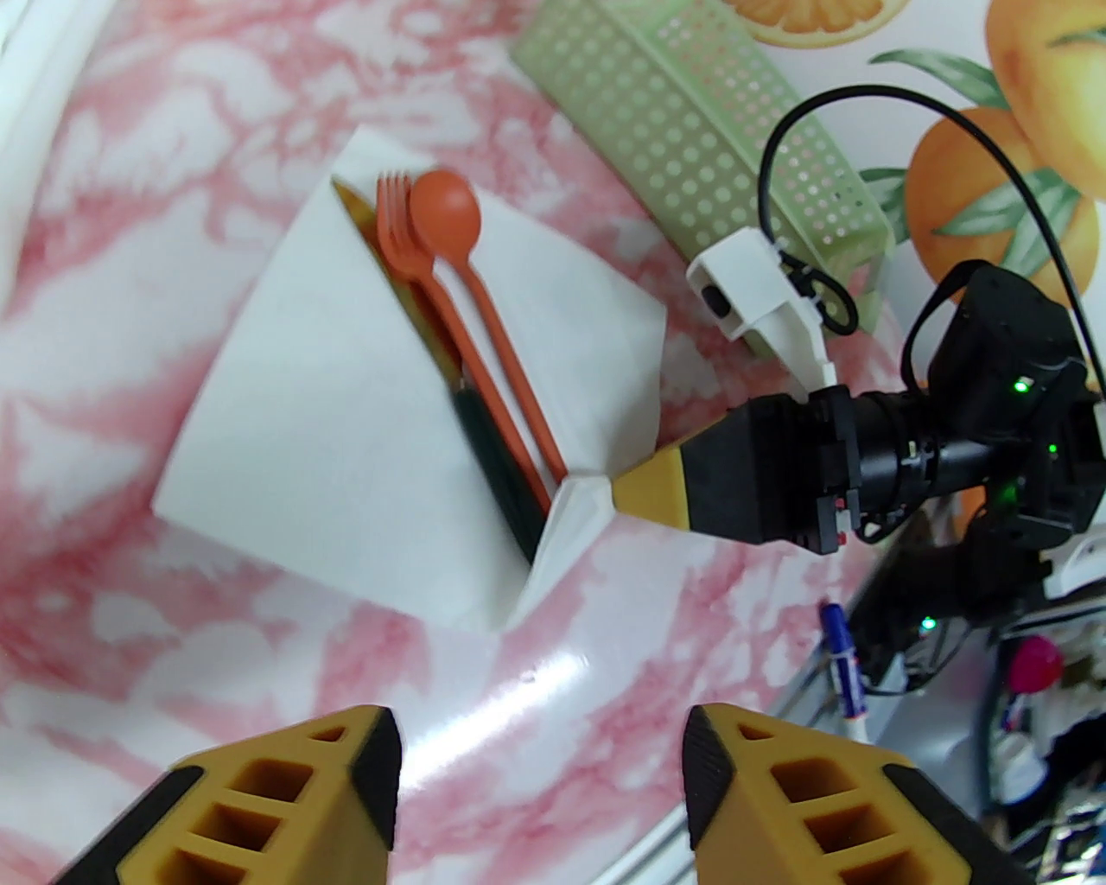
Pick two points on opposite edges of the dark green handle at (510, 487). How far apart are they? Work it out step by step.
True size ~ 7.0 cm
Edges: (460, 388), (538, 543)
Size in pixels = sqrt((538 - 460)**2 + (543 - 388)**2) = 174 px
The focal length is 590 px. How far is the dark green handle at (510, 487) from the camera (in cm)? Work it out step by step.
Depth = focal length * true size / size in pixels = 590 * 7.0 / 174 = 23.7 cm
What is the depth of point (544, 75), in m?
0.311
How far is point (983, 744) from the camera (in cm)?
52.3
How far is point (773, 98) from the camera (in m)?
0.398
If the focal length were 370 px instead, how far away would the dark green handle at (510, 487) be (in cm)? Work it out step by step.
Depth = focal length * true size / size in pixels = 370 * 7.0 / 174 = 14.9 cm
